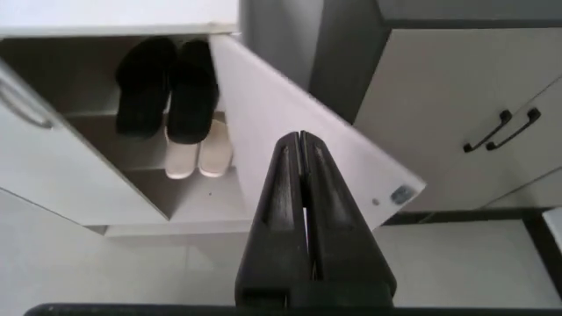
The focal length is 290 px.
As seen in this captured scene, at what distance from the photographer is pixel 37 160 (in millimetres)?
540

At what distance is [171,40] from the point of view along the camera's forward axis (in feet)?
1.934

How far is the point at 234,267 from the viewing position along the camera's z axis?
3.362 feet

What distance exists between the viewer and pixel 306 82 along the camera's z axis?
2.804 ft

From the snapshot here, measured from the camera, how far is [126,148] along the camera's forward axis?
761 millimetres

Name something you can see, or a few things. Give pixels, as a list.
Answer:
- door panel [290, 114]

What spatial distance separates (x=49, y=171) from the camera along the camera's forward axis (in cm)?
58.7

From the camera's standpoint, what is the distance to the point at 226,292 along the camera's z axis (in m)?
0.988

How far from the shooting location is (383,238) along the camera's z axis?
1.109 metres
